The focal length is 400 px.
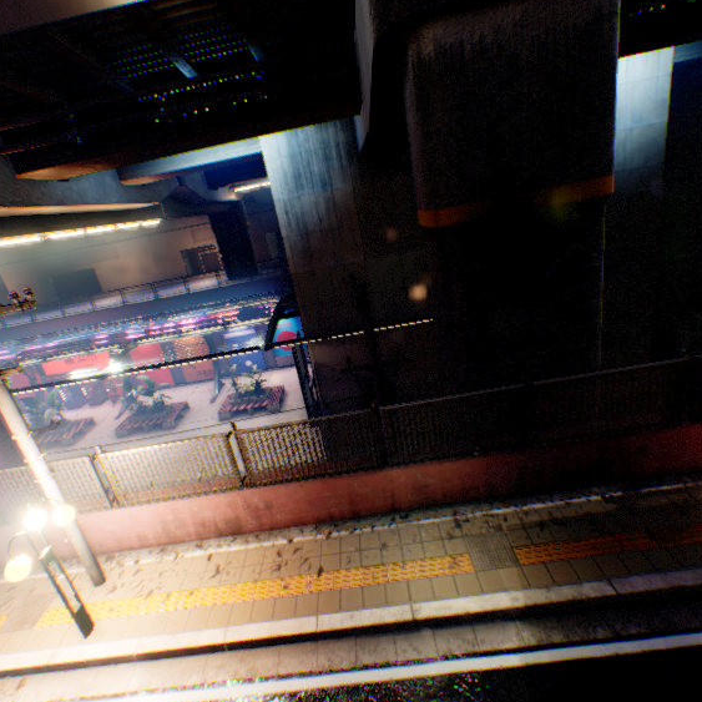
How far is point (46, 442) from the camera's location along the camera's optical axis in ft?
83.7

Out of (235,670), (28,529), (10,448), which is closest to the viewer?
(235,670)

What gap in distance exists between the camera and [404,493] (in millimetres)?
7371

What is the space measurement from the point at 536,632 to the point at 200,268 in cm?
5261

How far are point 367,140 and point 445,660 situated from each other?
11.6m

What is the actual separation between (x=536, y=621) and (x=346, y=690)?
2.70m

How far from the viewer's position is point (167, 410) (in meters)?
25.9

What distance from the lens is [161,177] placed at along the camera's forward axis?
1636cm

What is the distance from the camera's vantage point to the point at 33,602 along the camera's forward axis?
22.9 ft

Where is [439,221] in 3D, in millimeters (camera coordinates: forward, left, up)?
(7260, -1587, 2369)

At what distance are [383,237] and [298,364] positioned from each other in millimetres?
7413

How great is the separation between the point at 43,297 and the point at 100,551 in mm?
55470

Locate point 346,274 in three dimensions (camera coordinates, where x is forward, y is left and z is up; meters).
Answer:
(17.05, 0.26, 3.29)

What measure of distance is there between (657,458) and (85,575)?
34.6ft

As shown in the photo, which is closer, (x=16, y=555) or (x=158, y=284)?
(x=16, y=555)

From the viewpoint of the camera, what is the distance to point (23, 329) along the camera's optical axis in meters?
29.8

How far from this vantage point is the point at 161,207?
21.8m

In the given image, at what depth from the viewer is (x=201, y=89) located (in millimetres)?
9857

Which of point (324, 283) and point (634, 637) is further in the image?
point (324, 283)

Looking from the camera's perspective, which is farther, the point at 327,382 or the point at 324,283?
the point at 327,382

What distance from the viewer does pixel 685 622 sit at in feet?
17.5

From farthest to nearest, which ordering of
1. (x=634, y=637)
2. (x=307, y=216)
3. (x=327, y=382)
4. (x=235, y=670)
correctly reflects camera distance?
1. (x=327, y=382)
2. (x=307, y=216)
3. (x=235, y=670)
4. (x=634, y=637)

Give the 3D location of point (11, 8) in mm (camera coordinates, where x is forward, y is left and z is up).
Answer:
(6435, 5794, 5852)
